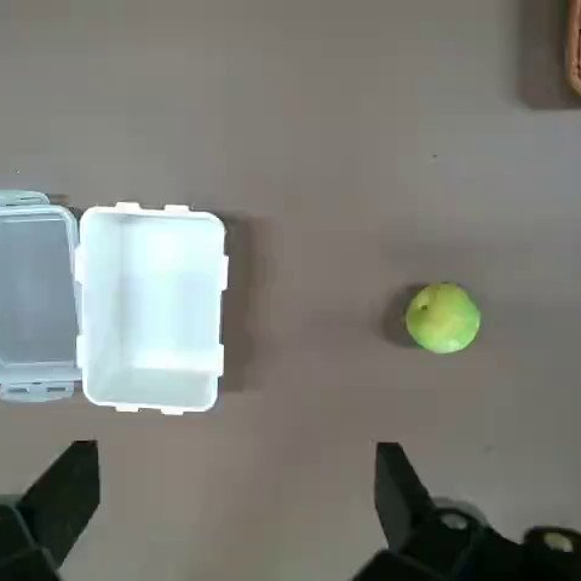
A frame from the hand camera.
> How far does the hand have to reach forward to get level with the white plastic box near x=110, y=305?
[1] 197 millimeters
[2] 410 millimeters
2
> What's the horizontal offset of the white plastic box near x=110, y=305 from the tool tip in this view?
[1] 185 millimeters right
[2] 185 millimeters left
2
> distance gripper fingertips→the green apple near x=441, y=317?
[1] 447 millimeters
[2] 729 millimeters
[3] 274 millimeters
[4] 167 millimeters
1
